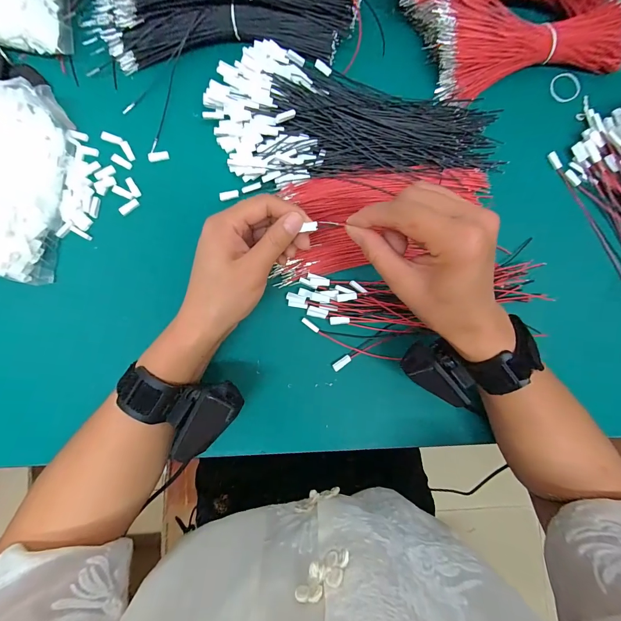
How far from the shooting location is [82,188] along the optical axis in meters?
0.317

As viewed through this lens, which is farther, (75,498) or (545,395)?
(545,395)

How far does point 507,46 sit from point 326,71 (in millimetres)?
188

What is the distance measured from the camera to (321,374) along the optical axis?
0.323 m

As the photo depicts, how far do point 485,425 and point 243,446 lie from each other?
233mm

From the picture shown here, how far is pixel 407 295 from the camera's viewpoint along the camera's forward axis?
0.742 feet

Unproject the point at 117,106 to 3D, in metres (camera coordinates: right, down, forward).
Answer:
(-0.201, -0.211, 0.338)

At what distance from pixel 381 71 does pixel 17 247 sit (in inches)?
15.83

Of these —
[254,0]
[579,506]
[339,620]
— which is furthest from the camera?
[254,0]

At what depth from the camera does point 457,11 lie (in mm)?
336

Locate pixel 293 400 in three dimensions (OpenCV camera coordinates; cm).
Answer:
(-1.7, 8.8, 31.8)

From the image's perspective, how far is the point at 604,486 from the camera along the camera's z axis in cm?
26.5

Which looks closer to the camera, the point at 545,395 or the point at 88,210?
the point at 545,395

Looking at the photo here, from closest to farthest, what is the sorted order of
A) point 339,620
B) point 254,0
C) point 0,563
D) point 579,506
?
1. point 339,620
2. point 0,563
3. point 579,506
4. point 254,0

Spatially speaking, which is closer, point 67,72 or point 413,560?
point 413,560

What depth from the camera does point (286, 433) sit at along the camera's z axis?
1.024 ft

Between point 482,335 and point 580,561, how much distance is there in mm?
167

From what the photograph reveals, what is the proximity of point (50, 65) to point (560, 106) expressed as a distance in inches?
22.11

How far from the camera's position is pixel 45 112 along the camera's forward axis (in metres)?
0.308

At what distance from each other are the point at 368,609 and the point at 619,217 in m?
0.447

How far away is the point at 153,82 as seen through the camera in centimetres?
34.0

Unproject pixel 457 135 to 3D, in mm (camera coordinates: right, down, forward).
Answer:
(156, -185, 345)

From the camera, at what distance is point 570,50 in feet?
1.184
